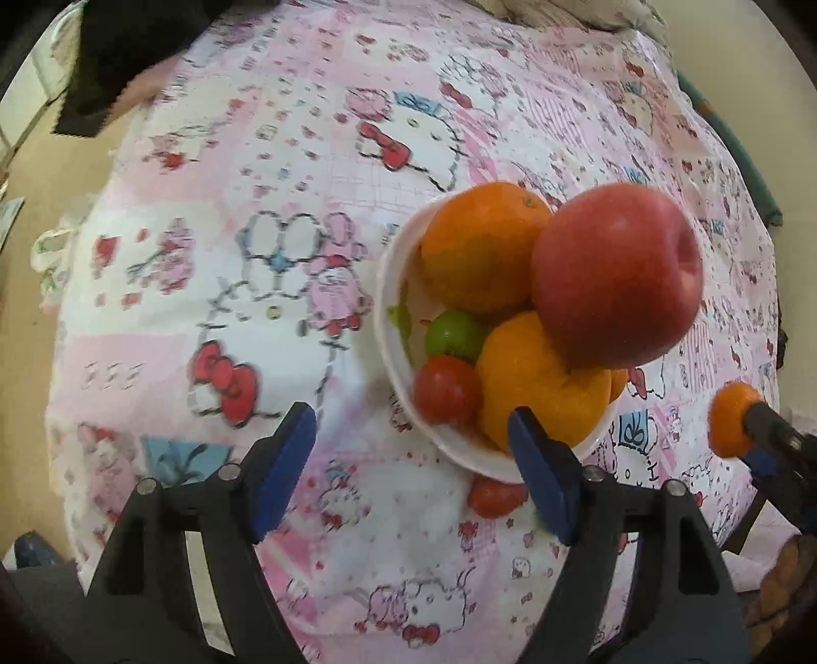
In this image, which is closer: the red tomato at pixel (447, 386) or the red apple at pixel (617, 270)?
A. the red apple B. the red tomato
A
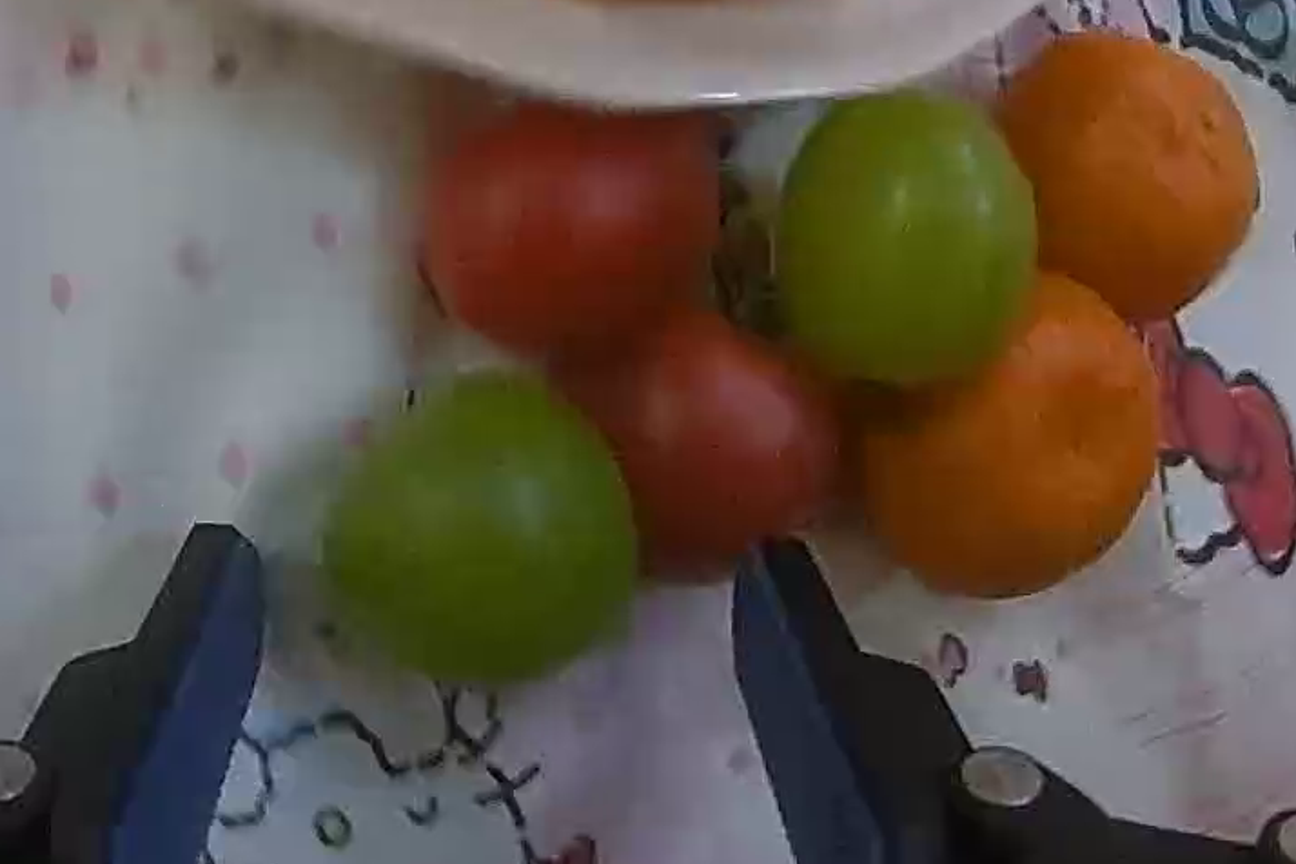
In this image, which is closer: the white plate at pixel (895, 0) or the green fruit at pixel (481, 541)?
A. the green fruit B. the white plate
A
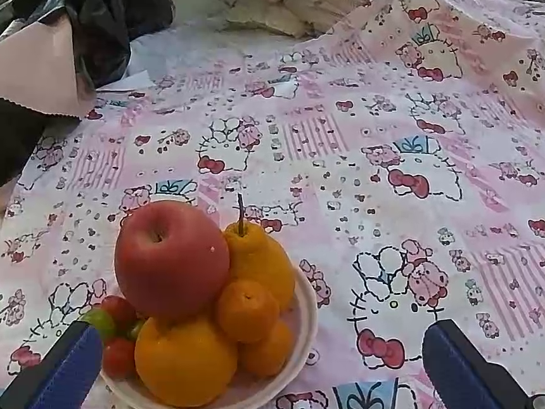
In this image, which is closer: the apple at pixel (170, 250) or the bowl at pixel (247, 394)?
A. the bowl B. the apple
B
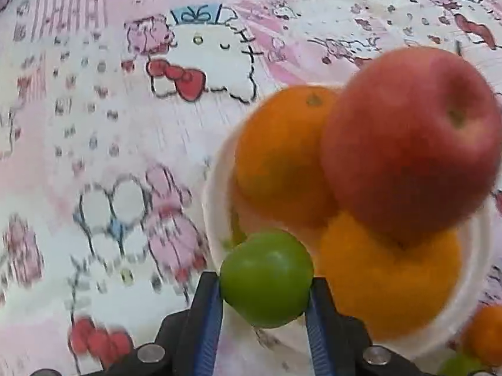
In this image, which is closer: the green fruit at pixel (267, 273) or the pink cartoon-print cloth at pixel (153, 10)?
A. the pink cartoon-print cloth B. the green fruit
B
